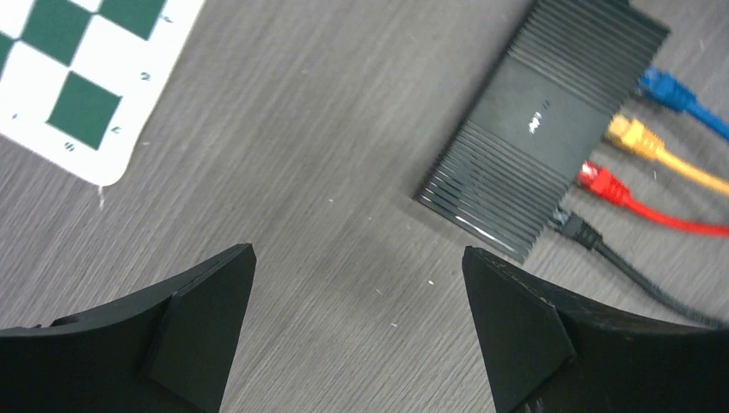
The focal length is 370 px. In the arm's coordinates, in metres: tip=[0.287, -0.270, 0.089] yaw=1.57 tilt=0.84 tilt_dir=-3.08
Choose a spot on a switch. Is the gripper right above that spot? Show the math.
Switch: at (542, 120)
Where the gripper would land: (367, 233)
Offset right in the image ≈ 0.092 m
Offset up in the image ≈ 0.062 m
Image right, in the arm's axes = (cos(yaw), sin(yaw)) = (cos(1.57), sin(1.57)) = (0.001, 1.000)
Image up, in the arm's axes = (-sin(yaw), cos(yaw)) = (-1.000, 0.001)
Move = offset right * image right + offset up * image up = 0.092 * (0.001, 1.000) + 0.062 * (-1.000, 0.001) = (-0.062, 0.092) m
Target = tip + move = (0.287, -0.270) + (-0.062, 0.092) = (0.225, -0.178) m
Distance to move = sqrt((-0.062)^2 + 0.092^2) = 0.111 m
Lined up (within 0.02 m)? 0.111 >= 0.02, so no
